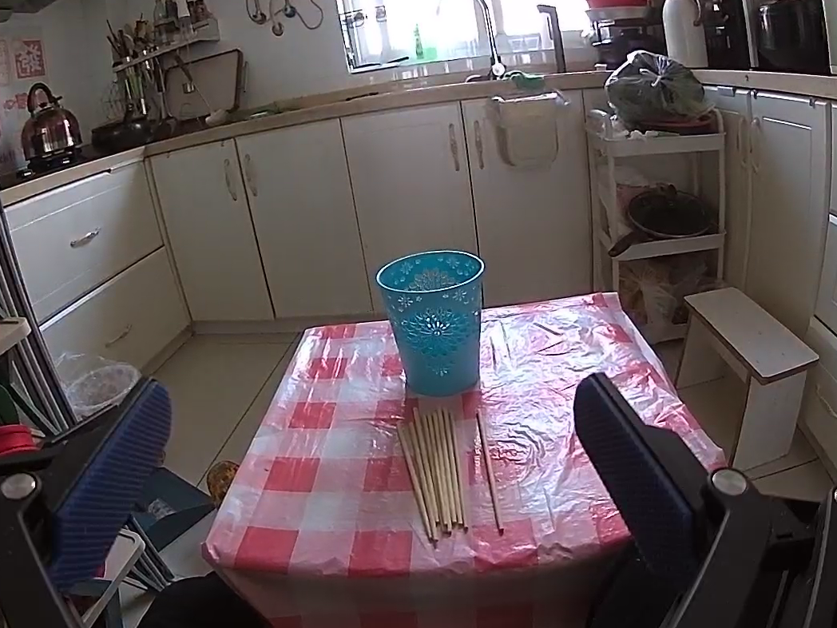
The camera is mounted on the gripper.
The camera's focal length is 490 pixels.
Find which of the teal basket and the kettle seen at (49, 133) lies farther from the camera. Answer: the kettle
From the image, estimate how long the teal basket really is. (Unit: millimeters) A rough figure will do. Answer: around 195 mm
How wide does the hand have to open to take the teal basket? (Unit: millimeters) A rough figure will do. Answer: around 111 mm
